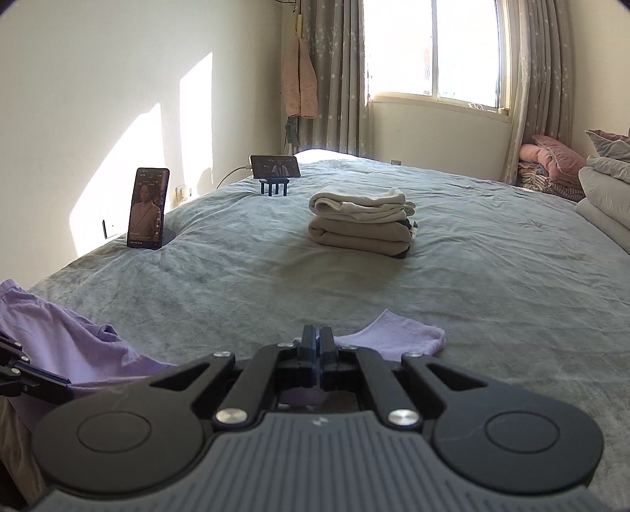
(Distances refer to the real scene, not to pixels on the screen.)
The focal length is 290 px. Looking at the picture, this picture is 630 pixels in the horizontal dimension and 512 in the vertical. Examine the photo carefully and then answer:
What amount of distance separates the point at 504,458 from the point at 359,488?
0.029 meters

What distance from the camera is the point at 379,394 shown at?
67 mm

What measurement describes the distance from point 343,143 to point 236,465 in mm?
2603

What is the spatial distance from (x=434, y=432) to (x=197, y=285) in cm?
41.8

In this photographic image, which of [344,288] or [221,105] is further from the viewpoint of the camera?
[221,105]

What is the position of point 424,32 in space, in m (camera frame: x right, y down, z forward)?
(0.977, -2.089, 1.936)

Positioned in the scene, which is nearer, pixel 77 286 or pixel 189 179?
pixel 77 286

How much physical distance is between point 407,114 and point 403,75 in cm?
40.4

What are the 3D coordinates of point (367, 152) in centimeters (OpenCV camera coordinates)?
(43.6, -95.6, 241.7)

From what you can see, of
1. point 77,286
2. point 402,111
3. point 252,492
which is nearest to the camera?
point 252,492

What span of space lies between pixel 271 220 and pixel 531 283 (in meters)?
0.561

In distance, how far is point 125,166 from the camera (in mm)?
1091

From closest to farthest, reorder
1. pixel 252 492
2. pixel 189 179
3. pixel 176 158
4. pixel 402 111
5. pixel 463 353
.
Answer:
pixel 252 492
pixel 463 353
pixel 176 158
pixel 189 179
pixel 402 111

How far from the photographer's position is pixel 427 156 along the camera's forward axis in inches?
92.70

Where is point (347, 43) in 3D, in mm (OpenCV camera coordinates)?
(253, -1844, 1976)

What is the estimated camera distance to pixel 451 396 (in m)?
0.063

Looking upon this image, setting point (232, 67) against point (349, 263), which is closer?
point (349, 263)

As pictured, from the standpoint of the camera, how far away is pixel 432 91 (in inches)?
85.61

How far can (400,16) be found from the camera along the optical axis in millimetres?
1904

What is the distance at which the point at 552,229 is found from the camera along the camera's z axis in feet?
2.382

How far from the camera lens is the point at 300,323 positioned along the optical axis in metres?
0.348

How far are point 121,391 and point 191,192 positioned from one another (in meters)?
1.756

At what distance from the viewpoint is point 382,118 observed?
7.640ft
